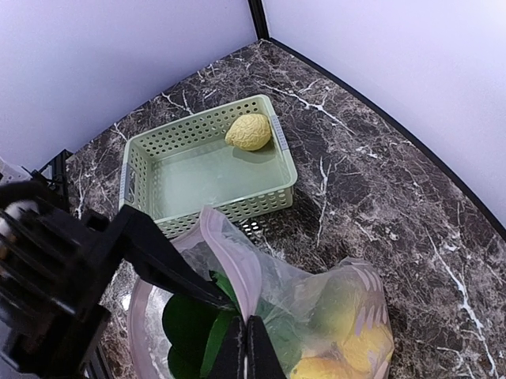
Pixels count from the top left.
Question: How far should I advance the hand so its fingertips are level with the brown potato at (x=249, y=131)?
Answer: 408 millimeters

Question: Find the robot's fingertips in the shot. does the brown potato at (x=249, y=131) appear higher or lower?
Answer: higher

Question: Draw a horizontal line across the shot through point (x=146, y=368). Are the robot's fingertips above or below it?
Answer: above

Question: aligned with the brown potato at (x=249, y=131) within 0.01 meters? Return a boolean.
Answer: false

